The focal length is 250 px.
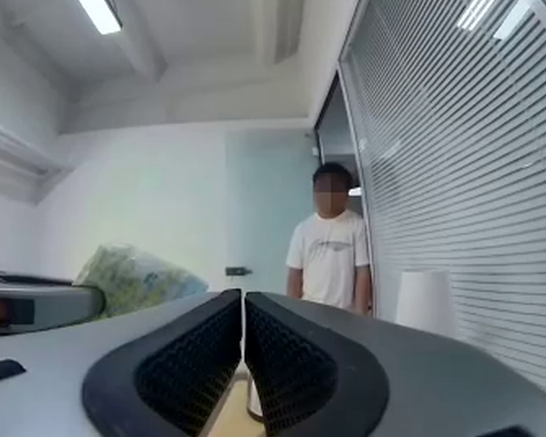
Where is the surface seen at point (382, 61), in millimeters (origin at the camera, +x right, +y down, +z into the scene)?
(544, -720, 980)

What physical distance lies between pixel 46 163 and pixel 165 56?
1927 mm

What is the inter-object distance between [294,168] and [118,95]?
2403 millimetres

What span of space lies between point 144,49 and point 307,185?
2.282 metres

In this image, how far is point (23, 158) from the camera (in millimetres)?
1808

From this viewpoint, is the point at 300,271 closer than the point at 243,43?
Yes

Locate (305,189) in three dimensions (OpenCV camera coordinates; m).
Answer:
(0.300, -0.255, 2.240)

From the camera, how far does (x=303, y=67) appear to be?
240.6cm

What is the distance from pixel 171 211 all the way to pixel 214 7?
6.993ft

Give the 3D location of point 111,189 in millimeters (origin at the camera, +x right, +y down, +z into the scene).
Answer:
(-1652, -240, 2205)

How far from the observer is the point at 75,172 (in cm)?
222.5

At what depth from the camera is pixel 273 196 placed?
2.218m

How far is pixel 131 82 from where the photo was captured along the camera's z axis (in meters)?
2.495

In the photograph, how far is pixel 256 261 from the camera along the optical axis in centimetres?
213.9

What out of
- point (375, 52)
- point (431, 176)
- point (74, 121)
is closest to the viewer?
point (431, 176)

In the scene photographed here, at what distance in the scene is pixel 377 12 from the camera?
892 mm

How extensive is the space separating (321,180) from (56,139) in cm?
317.0

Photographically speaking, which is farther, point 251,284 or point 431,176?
point 251,284

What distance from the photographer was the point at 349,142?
63.27 inches

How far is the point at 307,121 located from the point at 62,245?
114.96 inches

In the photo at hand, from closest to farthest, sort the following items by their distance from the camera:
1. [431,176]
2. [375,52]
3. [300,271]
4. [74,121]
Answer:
1. [431,176]
2. [375,52]
3. [300,271]
4. [74,121]

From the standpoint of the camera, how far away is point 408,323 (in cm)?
52.9
